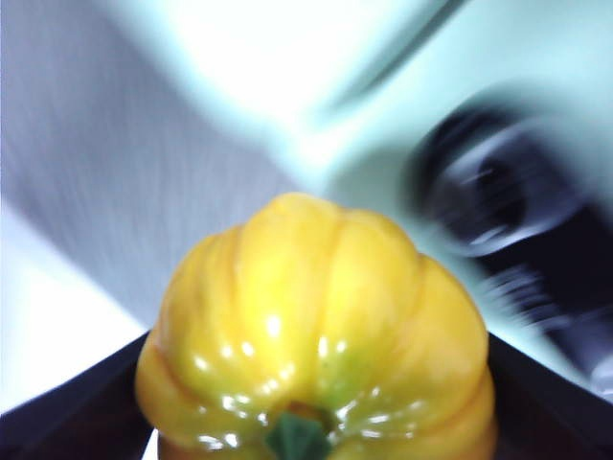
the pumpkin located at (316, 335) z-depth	0.075 metres.
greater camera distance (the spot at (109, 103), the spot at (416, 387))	The spot at (109, 103).
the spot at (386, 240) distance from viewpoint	0.091 metres.
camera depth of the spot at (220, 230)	0.227 metres.
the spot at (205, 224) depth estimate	0.228 metres.
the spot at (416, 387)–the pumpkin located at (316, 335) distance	0.019 metres.
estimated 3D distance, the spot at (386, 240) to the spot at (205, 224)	0.154 metres.
